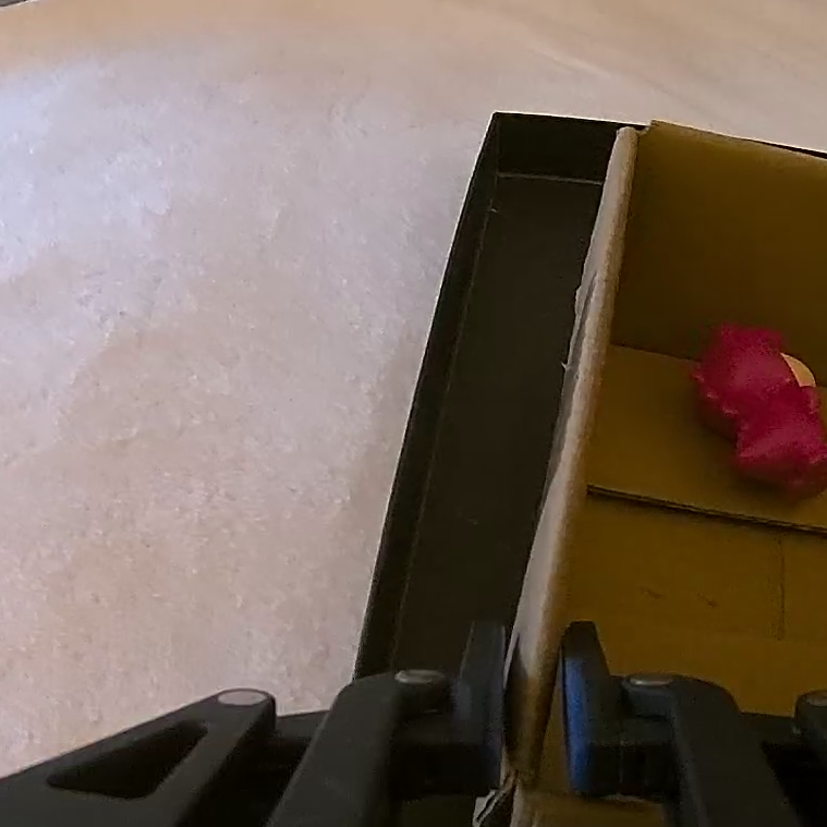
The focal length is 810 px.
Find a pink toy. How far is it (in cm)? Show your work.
Position in the image: (755, 400)
Edges: (713, 334), (820, 490)
Span in the image = √((820 - 713)² + (490 - 334)²) = 189 px
True span ≈ 6.1 cm
Depth = focal length · true span / span in the image = 810 · 6.1 / 189 = 26.1 cm
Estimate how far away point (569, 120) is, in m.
0.343
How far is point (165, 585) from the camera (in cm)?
23.3
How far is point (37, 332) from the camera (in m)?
0.294
